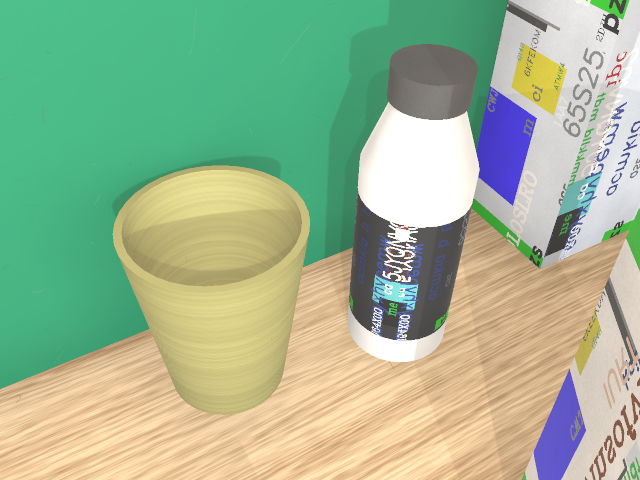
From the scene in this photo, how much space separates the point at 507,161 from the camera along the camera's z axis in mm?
348

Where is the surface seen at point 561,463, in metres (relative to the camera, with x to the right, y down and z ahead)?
(0.073, 0.068, 0.208)

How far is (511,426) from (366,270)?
8.9cm

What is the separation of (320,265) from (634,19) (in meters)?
0.179

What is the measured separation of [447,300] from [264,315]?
3.56 inches

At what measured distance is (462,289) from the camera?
0.341 meters

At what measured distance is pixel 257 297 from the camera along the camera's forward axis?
0.754 feet

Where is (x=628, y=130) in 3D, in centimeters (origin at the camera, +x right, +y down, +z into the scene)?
(14.2, -5.0, 31.4)

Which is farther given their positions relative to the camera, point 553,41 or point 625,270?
point 553,41

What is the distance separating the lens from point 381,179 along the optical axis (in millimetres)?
248

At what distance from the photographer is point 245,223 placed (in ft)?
0.927

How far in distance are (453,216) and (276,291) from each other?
0.072 metres

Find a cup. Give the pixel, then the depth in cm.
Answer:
(215, 247), 29.0 cm

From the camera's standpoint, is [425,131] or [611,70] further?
[611,70]

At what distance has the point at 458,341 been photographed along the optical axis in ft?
1.037

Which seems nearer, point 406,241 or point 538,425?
point 406,241

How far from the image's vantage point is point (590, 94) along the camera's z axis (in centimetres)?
28.8

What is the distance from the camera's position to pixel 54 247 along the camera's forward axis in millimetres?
263
